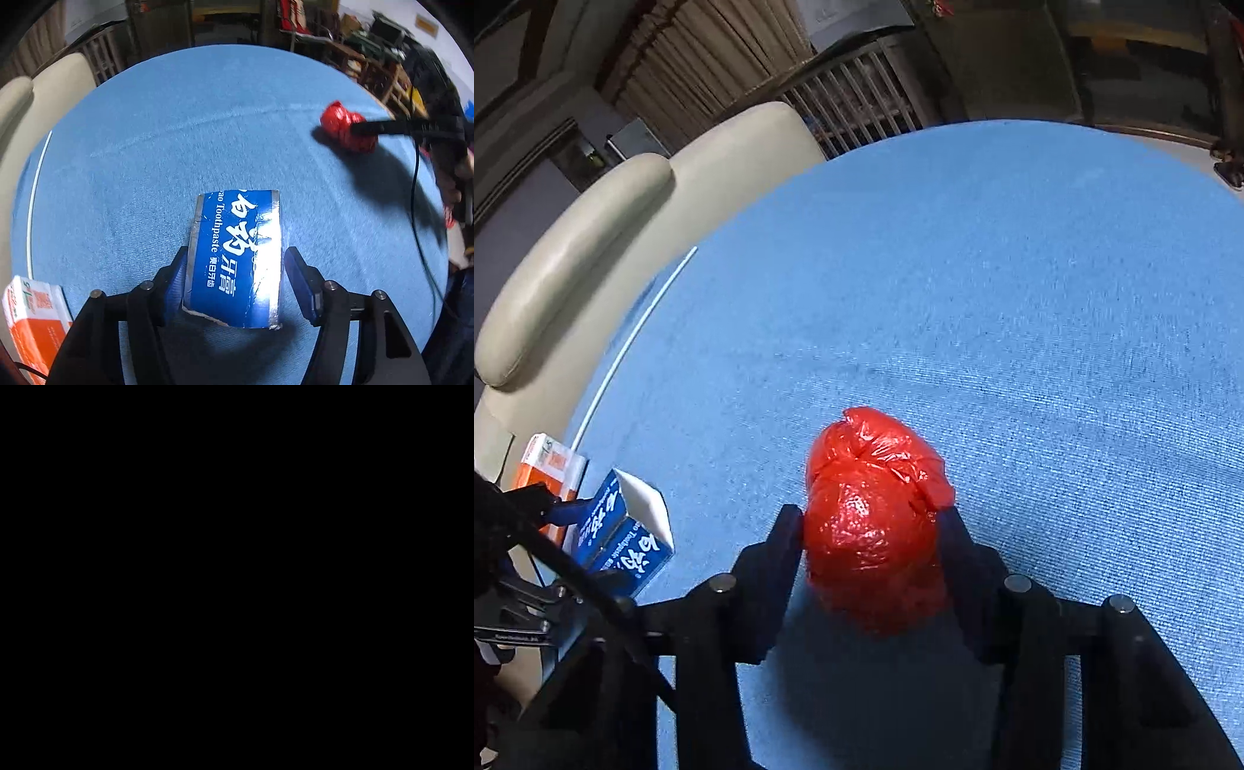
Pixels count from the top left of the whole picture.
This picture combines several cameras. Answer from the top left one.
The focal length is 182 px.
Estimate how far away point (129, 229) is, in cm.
15.2
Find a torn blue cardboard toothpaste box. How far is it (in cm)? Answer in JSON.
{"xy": [234, 258], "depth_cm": 9.7}
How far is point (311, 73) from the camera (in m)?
0.307
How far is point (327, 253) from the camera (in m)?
0.143
